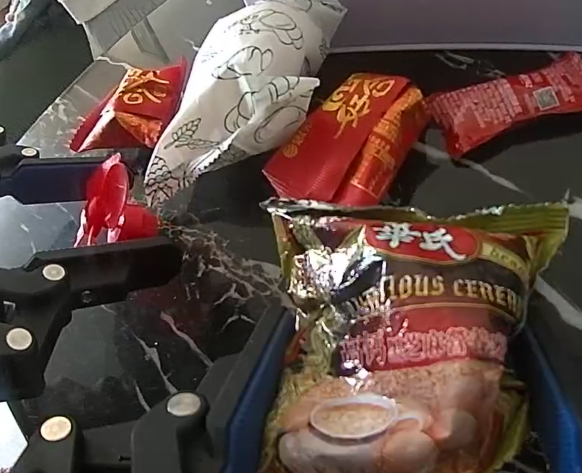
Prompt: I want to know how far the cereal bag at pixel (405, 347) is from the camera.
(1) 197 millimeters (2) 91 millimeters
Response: 2

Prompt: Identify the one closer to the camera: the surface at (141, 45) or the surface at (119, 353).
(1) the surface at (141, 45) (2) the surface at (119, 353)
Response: 2

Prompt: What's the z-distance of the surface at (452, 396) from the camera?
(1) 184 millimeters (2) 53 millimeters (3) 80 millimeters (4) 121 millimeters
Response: 3

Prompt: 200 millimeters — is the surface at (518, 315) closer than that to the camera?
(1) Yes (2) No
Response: 1

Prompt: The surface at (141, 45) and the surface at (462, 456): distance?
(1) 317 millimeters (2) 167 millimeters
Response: 1

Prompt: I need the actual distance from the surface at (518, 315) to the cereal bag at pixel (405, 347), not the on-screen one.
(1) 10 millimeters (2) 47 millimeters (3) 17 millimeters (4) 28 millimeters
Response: 4

